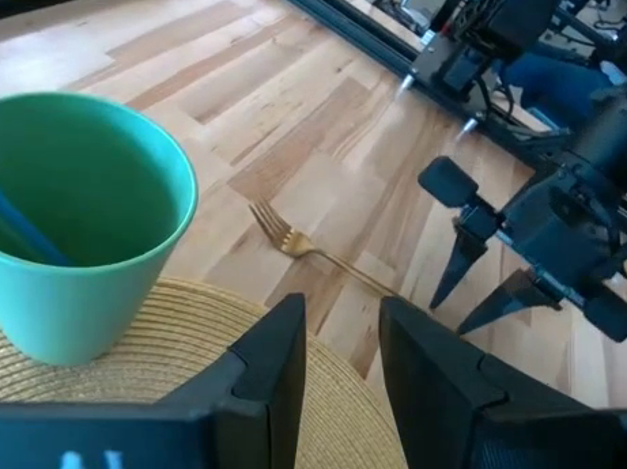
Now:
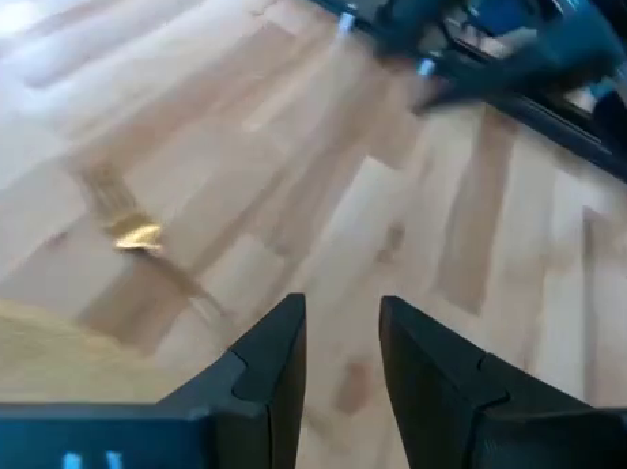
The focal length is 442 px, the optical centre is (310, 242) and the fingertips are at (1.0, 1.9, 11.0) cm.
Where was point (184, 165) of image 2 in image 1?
[313, 192]
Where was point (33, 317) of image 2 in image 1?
[236, 299]
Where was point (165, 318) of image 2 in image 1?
[327, 304]
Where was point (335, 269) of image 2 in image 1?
[428, 282]
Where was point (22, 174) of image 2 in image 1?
[206, 191]
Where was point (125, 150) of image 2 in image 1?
[270, 177]
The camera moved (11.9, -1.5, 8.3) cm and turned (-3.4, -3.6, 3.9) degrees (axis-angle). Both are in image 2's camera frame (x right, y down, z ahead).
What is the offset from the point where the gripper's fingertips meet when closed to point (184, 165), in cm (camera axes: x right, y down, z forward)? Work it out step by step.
Match in image 1: (313, 192)
Lens distortion: small
Corrected for the turn = (313, 192) rotated by (3.4, 3.6, -3.9) degrees = (337, 164)
Disparity in x = 337 - 184 = 153 px
Pixels from centre = 337 - 310 = 27 px
Depth = (focal length * move right - pixels from centre * move ahead) / disparity = (442 * 11.9 - 27 * 8.3) / 153 = (5259.8 - 224.1) / 153 = 5035.7 / 153 = 32.9 cm
Right of the camera = (x - centre x) * depth / focal length = (184 - 310) * 32.9 / 442 = -9.4 cm
Down from the camera = (y - centre y) * depth / focal length = (165 - 242) * 32.9 / 442 = -5.7 cm
Offset = (right, down, depth) - fingertips = (-9.4, -5.7, 32.9) - (1.0, 1.9, 11.0) = (-10.4, -7.6, 21.9) cm
Is that point where the fingertips would close? no
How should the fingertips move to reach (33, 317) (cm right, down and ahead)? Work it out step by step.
Match in image 1: (236, 299)
Lens distortion: small
Corrected for the turn = (236, 299) rotated by (3.4, 3.6, -3.9) degrees = (268, 276)
Disparity in x = 268 - 33 = 235 px
Pixels from centre = 268 - 310 = -42 px
Depth = (focal length * move right - pixels from centre * move ahead) / disparity = (442 * 11.9 - (-42) * 8.3) / 235 = (5259.8 - (-348.6)) / 235 = 5608.4 / 235 = 23.9 cm
Right of the camera = (x - centre x) * depth / focal length = (33 - 310) * 23.9 / 442 = -15.0 cm
Down from the camera = (y - centre y) * depth / focal length = (317 - 242) * 23.9 / 442 = 4.1 cm
Offset = (right, down, depth) - fingertips = (-15.0, 4.1, 23.9) - (1.0, 1.9, 11.0) = (-16.0, 2.2, 12.9) cm
Is that point where the fingertips would close? no
